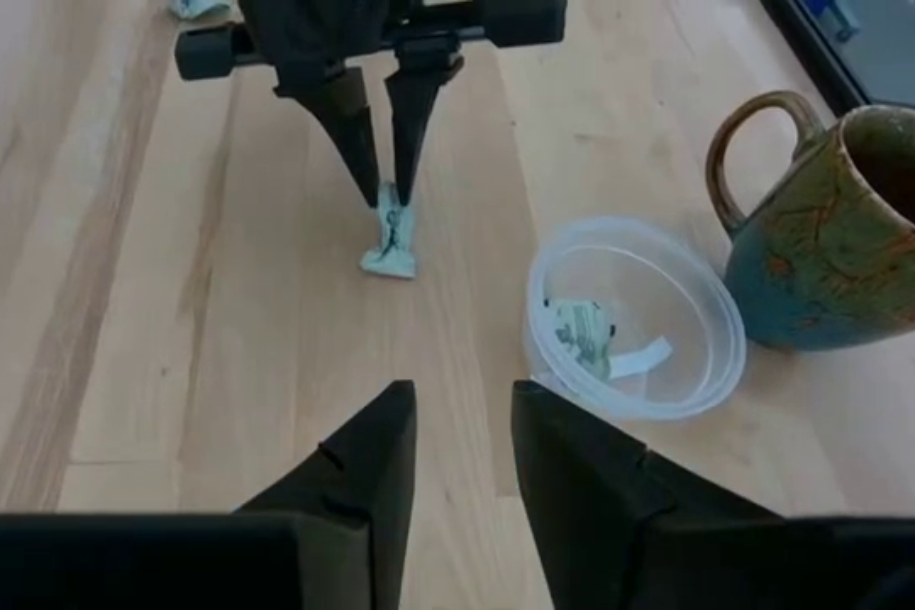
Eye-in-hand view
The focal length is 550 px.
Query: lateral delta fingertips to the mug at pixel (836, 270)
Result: right 18 cm
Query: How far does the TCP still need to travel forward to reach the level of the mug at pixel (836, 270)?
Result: 14 cm
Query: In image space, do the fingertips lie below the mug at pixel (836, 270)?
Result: yes
